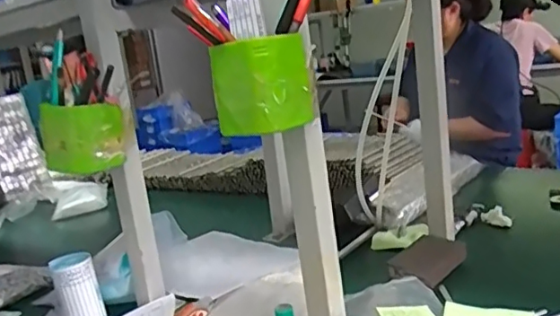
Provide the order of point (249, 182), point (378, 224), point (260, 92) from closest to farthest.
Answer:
point (260, 92) → point (378, 224) → point (249, 182)

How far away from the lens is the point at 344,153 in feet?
4.263

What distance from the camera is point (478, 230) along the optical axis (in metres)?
0.967

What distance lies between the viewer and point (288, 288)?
2.600ft

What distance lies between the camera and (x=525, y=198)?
109.3 cm

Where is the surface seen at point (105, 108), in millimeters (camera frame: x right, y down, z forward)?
(-215, -61, 700)

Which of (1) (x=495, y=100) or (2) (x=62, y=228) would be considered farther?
(1) (x=495, y=100)

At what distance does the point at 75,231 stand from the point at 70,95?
875mm

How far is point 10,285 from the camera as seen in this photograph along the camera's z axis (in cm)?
96.6

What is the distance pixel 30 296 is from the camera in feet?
3.206

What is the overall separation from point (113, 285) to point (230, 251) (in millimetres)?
282

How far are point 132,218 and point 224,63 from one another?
37.7cm

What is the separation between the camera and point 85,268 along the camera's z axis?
2.612 ft

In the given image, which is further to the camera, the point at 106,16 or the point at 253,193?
the point at 253,193

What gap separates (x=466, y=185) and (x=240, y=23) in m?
0.836

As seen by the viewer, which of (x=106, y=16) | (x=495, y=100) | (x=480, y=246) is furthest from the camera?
(x=495, y=100)

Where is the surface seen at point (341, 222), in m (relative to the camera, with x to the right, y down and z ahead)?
(0.105, 0.110, 0.975)

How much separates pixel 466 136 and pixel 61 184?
1396 mm

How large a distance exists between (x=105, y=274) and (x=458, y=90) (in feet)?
4.825

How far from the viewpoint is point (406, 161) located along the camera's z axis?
51.08 inches

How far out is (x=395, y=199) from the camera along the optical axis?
1.104 m

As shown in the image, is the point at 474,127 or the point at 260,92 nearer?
the point at 260,92

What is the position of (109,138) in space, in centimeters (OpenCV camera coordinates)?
(-21.3, -2.4, 70.9)
